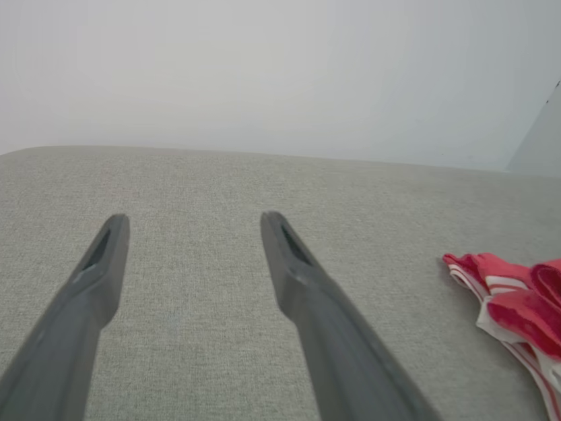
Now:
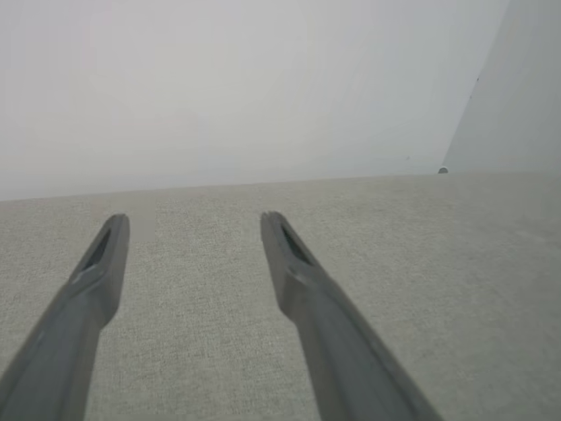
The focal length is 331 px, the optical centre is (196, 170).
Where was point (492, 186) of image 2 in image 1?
[557, 188]
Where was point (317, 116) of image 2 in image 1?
[383, 102]
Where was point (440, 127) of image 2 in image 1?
[509, 129]
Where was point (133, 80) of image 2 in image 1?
[211, 48]
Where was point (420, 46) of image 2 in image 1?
[500, 42]
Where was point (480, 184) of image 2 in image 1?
[544, 184]
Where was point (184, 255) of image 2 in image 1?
[256, 203]
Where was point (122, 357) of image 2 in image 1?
[207, 269]
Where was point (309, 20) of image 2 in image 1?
[390, 5]
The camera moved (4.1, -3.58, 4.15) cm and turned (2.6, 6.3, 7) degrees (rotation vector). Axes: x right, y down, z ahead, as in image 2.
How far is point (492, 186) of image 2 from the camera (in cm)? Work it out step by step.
Same point in image 1: (557, 188)
Lens distortion: too large to triangulate
Depth by eye ≈ 46.2 cm
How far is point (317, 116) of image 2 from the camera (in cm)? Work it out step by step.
Same point in image 1: (383, 102)
Lens distortion: small
Corrected for the turn = (383, 102) rotated by (-2.6, -6.3, -7) degrees = (328, 102)
Disparity in y = 102 - 116 = -14 px
Pixels from centre = 102 - 170 = -68 px
Depth = (focal length × move down - pixels from centre × move ahead) / disparity = (331 × (-3.58) - (-68) × 4.15) / (-14) = (-1184.98 - (-282.2)) / (-14) = -902.78 / (-14) = 64.5 cm
